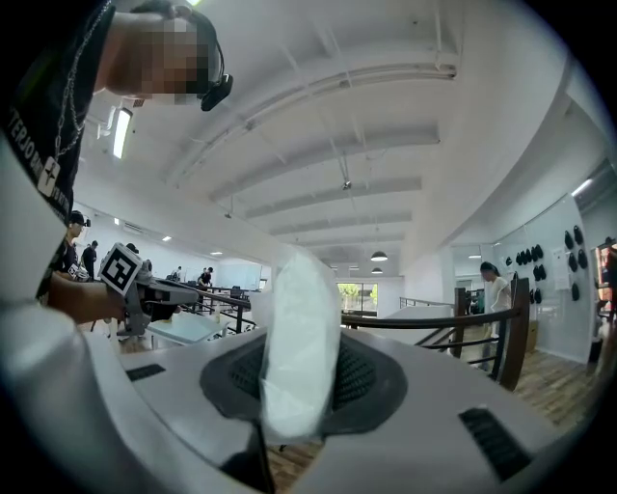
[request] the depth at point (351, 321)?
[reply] 1.13 m
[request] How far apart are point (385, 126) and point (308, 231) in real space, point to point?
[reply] 4.19 m
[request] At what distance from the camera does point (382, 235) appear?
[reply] 5.66 m
